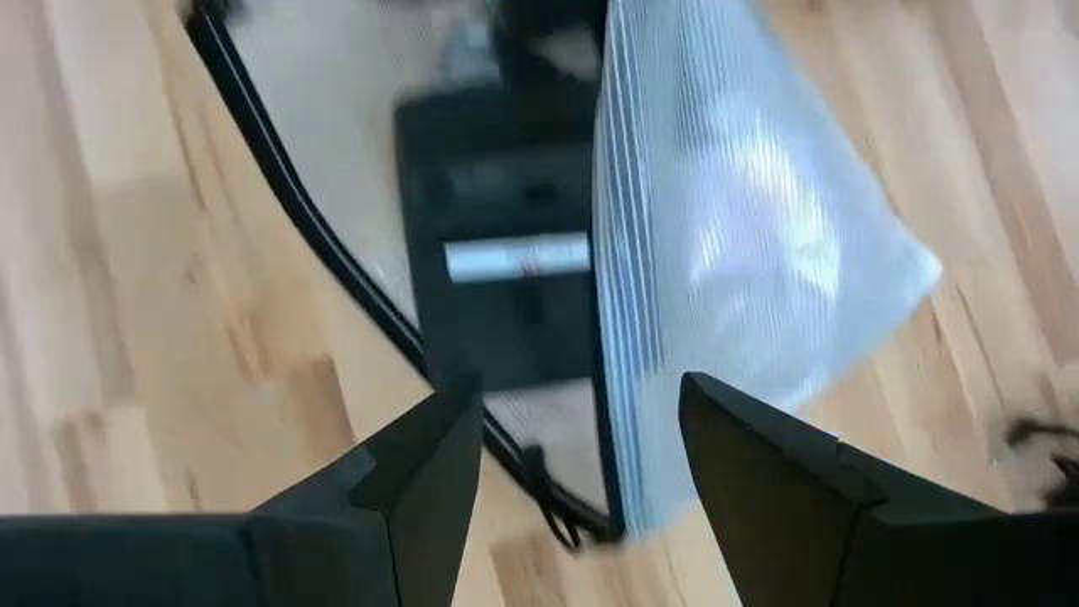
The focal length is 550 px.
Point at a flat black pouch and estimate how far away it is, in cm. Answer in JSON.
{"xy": [504, 268], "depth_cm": 26.4}
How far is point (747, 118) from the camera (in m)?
0.287
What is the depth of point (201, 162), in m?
0.264
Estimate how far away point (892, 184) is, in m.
0.301
